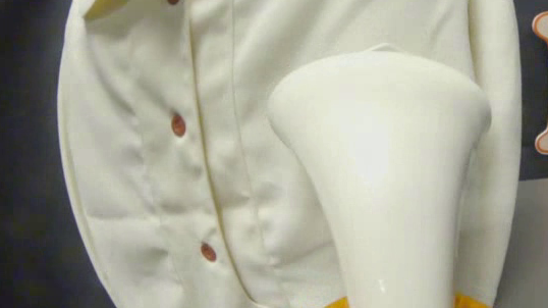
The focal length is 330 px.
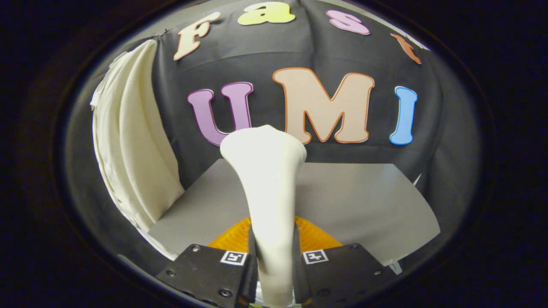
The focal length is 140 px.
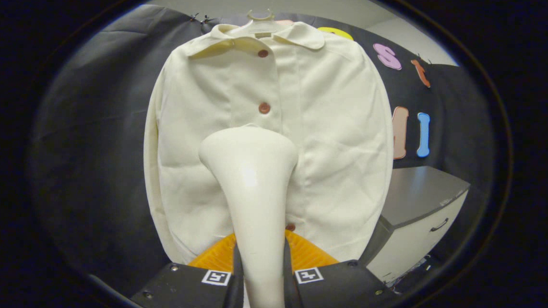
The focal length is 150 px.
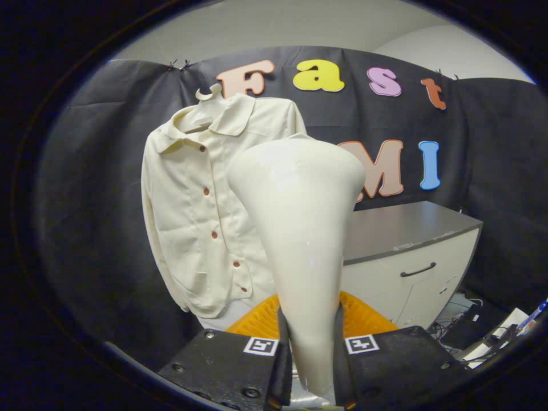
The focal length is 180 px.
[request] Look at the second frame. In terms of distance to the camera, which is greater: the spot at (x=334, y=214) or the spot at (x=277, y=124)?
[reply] The spot at (x=277, y=124) is further away.
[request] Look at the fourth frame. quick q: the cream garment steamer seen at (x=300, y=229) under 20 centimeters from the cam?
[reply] Yes
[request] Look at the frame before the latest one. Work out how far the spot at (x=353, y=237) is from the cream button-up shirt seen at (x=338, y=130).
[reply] Roughly 18.2 centimeters.
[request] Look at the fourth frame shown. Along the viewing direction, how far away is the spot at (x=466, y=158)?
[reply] Estimated at 57.8 centimeters.
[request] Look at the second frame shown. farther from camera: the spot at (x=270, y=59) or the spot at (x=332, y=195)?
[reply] The spot at (x=270, y=59) is more distant.
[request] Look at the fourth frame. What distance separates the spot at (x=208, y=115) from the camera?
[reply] I'd estimate 34.6 centimeters.
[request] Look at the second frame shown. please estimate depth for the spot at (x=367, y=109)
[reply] About 38.3 centimeters from the camera.
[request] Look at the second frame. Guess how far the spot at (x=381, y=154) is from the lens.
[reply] Maybe 46.4 centimeters.
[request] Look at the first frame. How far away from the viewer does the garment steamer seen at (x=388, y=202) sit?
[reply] Somewhere near 10.0 centimeters.
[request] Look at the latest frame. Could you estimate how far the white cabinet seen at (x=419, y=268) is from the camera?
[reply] I'd say 30.2 centimeters.
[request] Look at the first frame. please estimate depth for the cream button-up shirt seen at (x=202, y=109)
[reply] That's 21.0 centimeters.
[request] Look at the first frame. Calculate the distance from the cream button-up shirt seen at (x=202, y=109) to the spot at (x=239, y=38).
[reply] ~5.4 centimeters
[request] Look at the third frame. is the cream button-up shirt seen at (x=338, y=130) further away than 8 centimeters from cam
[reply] Yes
